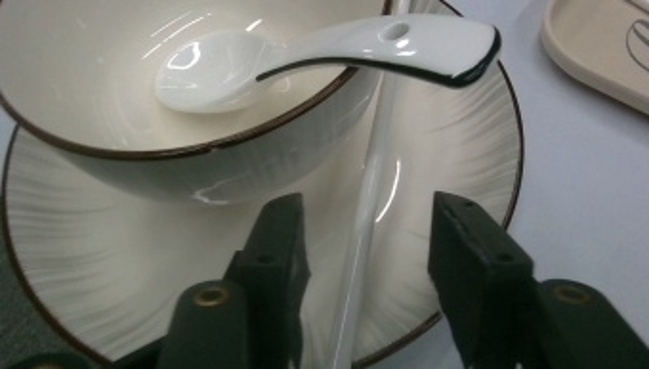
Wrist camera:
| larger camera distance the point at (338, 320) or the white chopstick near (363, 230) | the white chopstick near (363, 230) |
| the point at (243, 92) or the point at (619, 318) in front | the point at (619, 318) |
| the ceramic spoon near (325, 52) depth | 10.0 centimeters |
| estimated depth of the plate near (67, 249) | 14.2 centimeters |
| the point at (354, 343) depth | 11.8 centimeters |
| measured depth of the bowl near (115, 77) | 14.8 centimeters |
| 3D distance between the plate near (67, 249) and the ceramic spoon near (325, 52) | 11.2 centimeters |
